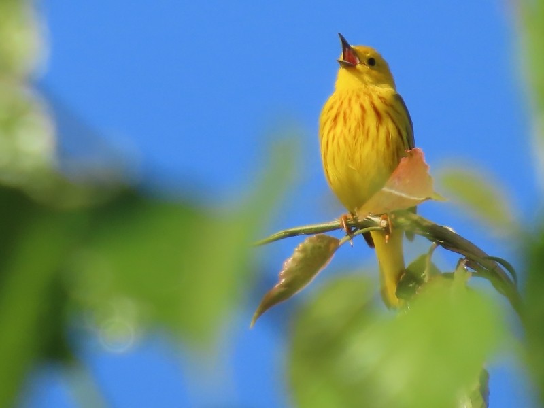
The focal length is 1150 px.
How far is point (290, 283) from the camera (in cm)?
46.1
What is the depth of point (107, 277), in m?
0.345
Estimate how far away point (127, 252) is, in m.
0.345
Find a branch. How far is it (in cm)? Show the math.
Pixel: (430, 234)
Edges: (257, 242), (514, 275)
Size in pixels = √((514 - 257)² + (275 - 242)²) = 259 px
True size ≈ 10.8 cm
Depth = focal length × true size / size in pixels = 1150 × 10.8 / 259 = 48.0 cm
